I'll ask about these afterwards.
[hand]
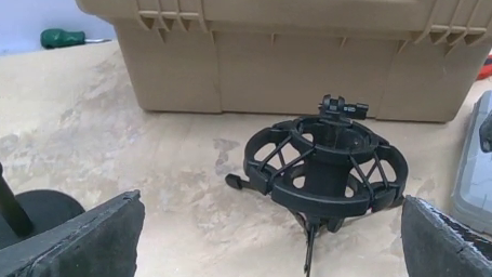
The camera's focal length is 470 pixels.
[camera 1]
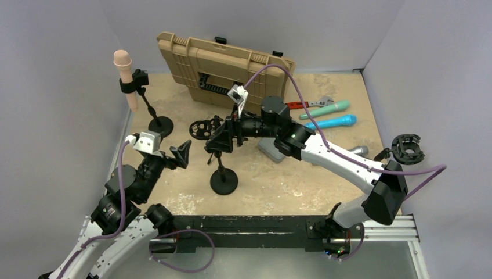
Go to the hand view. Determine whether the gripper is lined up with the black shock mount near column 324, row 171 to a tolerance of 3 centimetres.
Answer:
No.
